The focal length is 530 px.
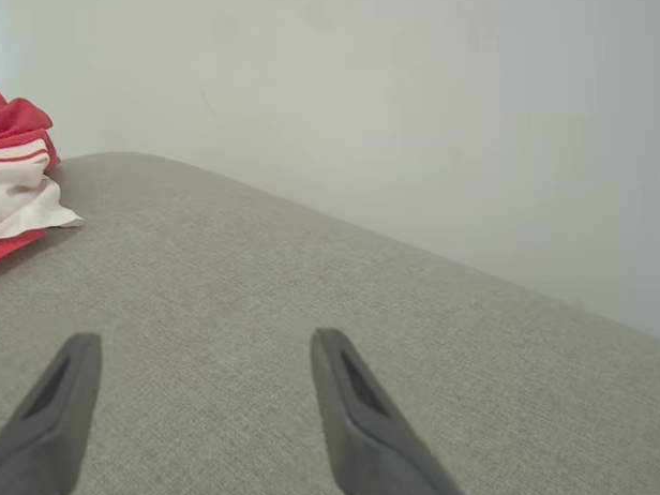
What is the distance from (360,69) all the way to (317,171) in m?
0.114

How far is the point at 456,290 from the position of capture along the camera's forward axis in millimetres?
330

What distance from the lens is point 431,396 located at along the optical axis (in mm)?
236

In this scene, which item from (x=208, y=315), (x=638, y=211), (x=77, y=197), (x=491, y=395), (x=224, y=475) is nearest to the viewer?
(x=224, y=475)

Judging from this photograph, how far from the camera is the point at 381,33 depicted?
0.536 meters

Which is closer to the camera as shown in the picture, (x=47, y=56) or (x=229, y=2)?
(x=229, y=2)

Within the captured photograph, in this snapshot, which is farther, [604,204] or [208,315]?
[604,204]

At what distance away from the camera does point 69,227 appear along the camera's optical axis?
0.355 m

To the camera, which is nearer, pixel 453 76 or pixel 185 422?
pixel 185 422

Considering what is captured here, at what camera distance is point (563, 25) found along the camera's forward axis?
1.500ft

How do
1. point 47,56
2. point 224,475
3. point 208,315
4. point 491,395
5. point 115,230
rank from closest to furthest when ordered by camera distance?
1. point 224,475
2. point 491,395
3. point 208,315
4. point 115,230
5. point 47,56

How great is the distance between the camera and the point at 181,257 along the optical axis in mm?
328

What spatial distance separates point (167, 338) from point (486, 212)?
0.358m

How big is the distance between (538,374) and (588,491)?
0.223 ft

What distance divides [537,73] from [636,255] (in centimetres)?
16.5

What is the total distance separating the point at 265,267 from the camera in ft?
1.069

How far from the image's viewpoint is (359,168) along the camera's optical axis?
58.7 centimetres

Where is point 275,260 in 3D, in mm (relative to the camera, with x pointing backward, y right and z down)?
(-336, -34, 8)

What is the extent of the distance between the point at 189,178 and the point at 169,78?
0.997 ft

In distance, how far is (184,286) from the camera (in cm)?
29.7

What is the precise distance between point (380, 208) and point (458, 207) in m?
0.081

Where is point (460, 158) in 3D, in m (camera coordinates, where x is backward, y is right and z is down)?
(-0.525, 0.115, -0.079)

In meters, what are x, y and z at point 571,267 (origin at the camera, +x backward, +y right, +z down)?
(-0.496, 0.204, 0.020)
